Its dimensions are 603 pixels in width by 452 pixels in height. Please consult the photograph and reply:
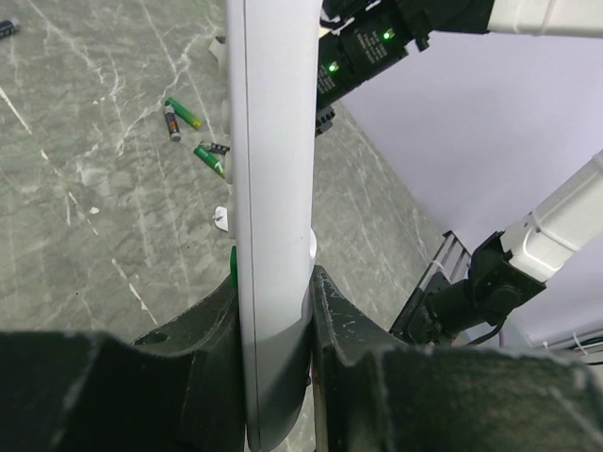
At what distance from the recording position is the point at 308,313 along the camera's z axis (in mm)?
98

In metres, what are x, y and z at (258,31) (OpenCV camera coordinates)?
(-0.008, -0.036, 0.066)

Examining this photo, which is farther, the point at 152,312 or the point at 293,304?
the point at 152,312

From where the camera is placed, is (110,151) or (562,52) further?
(562,52)

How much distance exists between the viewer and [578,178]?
381 millimetres

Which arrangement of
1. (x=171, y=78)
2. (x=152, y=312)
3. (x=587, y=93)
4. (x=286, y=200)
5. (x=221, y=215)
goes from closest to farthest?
(x=286, y=200) → (x=152, y=312) → (x=221, y=215) → (x=171, y=78) → (x=587, y=93)

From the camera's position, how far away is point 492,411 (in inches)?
1.15

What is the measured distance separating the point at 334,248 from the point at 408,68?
458 millimetres

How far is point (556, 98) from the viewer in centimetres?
61.8

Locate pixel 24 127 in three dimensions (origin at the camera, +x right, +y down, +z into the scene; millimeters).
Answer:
(-212, -78, 280)

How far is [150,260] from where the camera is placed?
0.29 metres

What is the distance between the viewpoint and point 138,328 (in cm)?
25.7

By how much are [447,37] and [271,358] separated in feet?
2.45

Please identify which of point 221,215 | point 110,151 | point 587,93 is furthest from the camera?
point 587,93

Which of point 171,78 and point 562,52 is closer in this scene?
point 171,78

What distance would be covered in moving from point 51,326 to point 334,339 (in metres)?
0.22

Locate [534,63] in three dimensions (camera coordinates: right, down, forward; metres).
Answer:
(0.398, -0.280, 0.619)

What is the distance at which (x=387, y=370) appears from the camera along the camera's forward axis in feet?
0.10

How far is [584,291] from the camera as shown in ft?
2.22

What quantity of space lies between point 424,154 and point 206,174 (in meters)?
0.52

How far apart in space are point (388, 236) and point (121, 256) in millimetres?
409

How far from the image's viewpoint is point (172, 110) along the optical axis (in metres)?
0.39

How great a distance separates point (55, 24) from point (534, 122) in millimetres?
715
